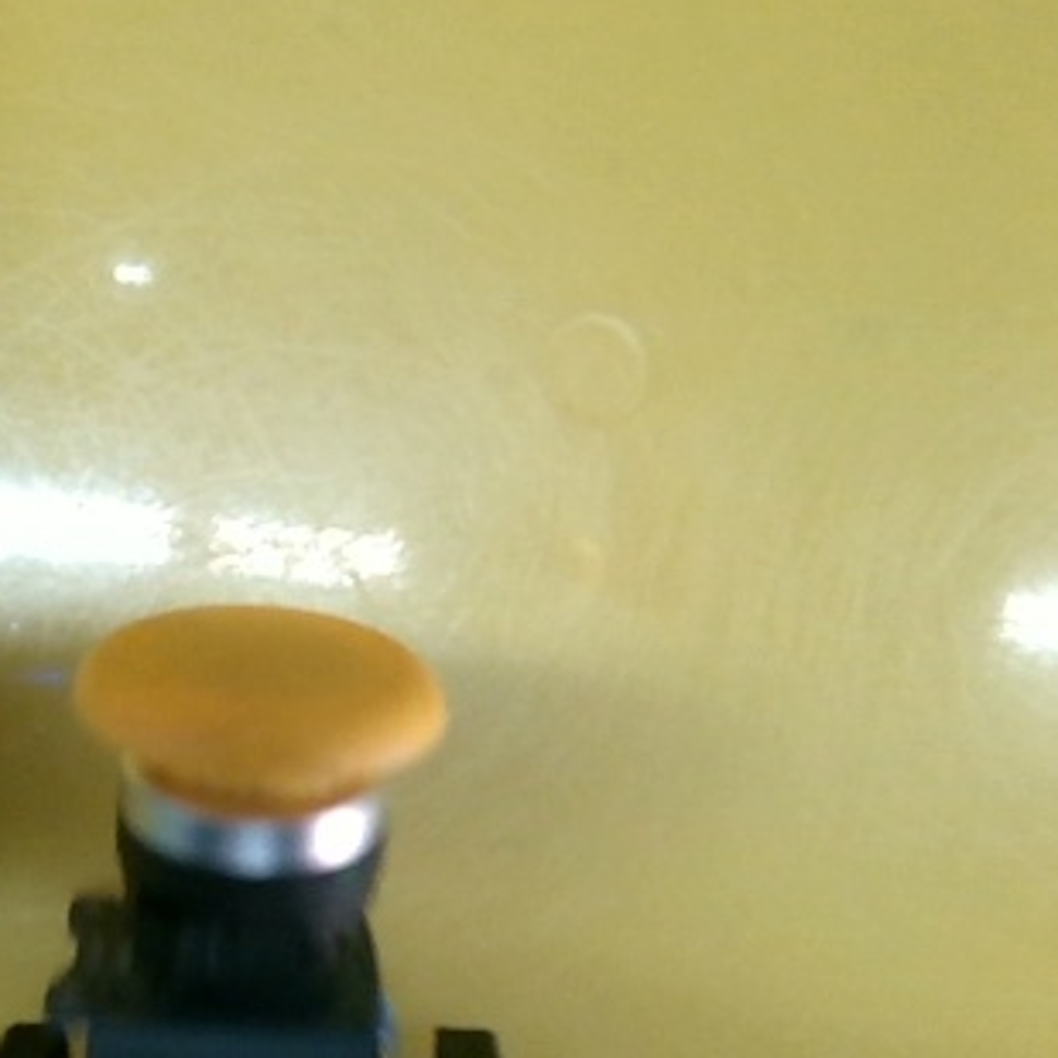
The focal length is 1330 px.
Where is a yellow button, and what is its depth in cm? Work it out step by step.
Location: (248, 707)
Edge pixels: (80, 710), (443, 710)
Apparent size = 443 - 80 = 363 px
Physical size ~ 3.9 cm
Depth = focal length * physical size / apparent size = 1330 * 3.9 / 363 = 14.3 cm
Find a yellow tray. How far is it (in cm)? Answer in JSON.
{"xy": [789, 279], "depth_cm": 20.0}
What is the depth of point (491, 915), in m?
0.192
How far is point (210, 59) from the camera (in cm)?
18.2
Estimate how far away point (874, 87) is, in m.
0.202
